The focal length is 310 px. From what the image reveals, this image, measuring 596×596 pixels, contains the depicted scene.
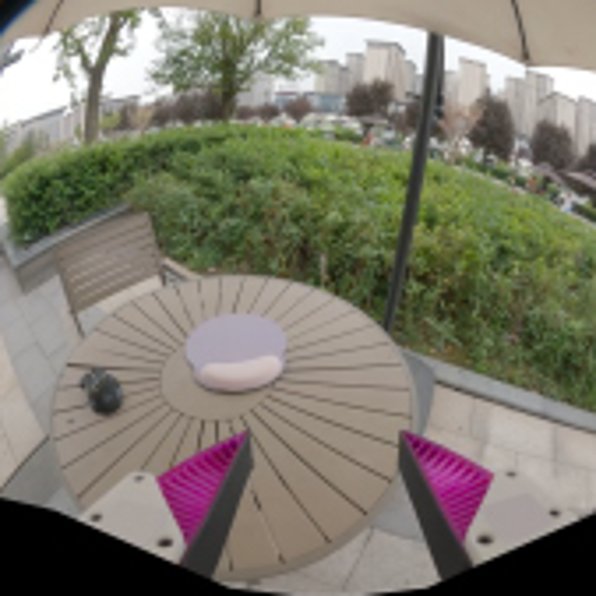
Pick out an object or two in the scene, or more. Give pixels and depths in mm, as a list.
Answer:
- hedge [357, 227]: 1869 mm
- small dark mouse [100, 389]: 486 mm
- round slatted wooden table [287, 403]: 550 mm

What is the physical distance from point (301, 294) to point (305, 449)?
1.597ft

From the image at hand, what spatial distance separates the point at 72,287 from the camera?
1.009 metres

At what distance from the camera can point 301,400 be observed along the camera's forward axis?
558 millimetres

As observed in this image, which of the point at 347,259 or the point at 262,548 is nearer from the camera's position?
the point at 262,548

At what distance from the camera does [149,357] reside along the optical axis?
0.628 meters

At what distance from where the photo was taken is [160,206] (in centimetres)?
263.2

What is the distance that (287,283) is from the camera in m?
0.922

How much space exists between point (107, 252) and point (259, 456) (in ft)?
3.617

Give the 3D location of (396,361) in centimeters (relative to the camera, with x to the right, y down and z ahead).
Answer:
(21.8, 14.0, 65.2)

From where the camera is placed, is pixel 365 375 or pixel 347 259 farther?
pixel 347 259

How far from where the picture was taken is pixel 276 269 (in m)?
2.220

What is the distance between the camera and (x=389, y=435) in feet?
1.598

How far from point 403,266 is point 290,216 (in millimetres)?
1210

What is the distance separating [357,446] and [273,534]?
8.24 inches

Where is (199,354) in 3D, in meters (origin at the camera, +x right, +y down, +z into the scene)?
(-0.217, 0.119, 0.643)

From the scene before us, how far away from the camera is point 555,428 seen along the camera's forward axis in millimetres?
1238

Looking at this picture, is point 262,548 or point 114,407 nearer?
point 262,548
